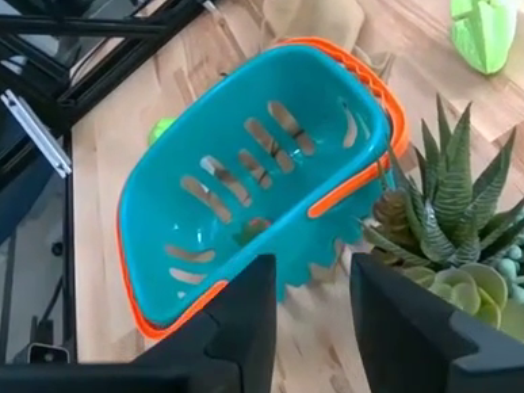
Suppose a pointer is wrongly resting on the slotted teal tupperware instead of the spiky potted plant. To fix it, should it slide left or right in the picture?
(A) right
(B) left
Answer: A
If the slotted teal tupperware started tipping sideways toward the spiky potted plant, which side of the slotted teal tupperware, right or left as the camera sees it, would need a brace?
(A) left
(B) right
Answer: B
